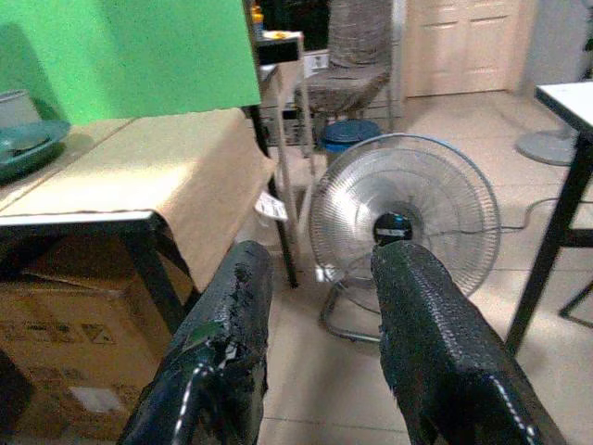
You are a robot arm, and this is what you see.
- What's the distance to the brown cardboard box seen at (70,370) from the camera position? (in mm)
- 716 millimeters
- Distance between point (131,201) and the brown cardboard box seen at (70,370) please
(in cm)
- 51.1 centimeters
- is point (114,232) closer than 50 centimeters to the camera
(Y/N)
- Y
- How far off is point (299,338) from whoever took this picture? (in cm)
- 102.6 centimeters
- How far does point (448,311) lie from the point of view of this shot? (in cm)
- 6.6 centimeters
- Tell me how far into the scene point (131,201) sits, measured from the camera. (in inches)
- 15.6 inches
